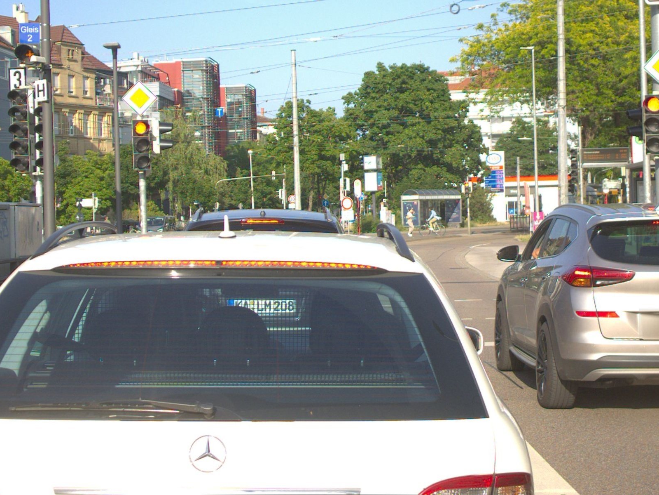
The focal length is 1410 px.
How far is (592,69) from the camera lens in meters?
68.4

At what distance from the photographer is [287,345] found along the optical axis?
11.3ft

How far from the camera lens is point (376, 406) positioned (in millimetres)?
3424

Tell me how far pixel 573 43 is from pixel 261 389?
64827 mm

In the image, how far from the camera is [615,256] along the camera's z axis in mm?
10607

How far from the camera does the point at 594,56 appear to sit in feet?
222

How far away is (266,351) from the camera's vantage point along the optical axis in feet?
11.4

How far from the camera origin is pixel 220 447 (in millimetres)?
3282

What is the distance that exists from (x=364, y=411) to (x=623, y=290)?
7263mm

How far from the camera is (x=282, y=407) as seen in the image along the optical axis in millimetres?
3562

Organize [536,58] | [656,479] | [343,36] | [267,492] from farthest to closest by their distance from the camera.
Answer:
[536,58]
[343,36]
[656,479]
[267,492]

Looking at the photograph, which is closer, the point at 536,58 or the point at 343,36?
the point at 343,36

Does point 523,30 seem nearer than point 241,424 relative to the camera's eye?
No

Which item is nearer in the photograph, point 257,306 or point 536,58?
point 257,306

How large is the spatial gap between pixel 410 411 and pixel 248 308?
0.54 metres

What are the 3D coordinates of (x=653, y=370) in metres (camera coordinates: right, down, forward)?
(2.38, 0.90, 10.38)

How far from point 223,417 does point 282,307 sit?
43cm

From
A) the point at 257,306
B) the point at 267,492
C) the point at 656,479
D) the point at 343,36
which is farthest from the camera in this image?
the point at 343,36

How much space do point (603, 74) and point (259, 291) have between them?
67334 millimetres

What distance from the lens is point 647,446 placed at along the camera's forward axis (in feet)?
31.7

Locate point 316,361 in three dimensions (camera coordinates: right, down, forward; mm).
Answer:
(-32, 285, 3557)

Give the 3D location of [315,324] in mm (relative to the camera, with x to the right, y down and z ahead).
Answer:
(-36, 195, 3628)

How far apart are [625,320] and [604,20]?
61373 mm
